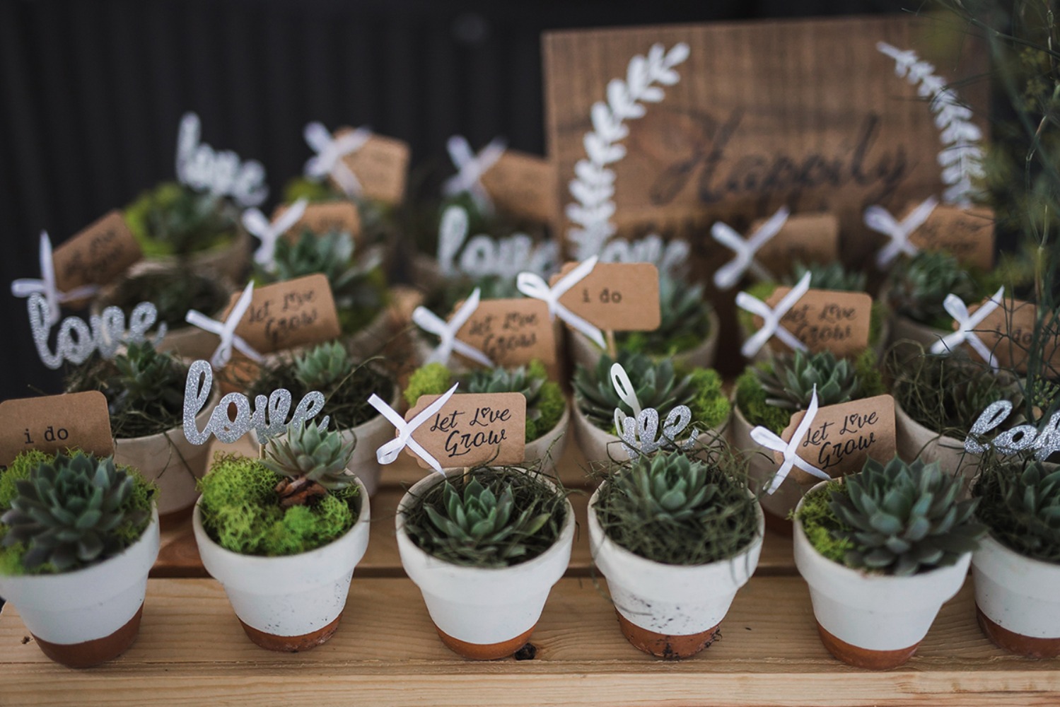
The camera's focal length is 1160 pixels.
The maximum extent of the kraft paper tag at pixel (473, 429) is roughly 2 inches.
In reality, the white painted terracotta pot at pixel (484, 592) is 3 inches wide.
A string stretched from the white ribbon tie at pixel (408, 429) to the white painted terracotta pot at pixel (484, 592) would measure 3 inches.
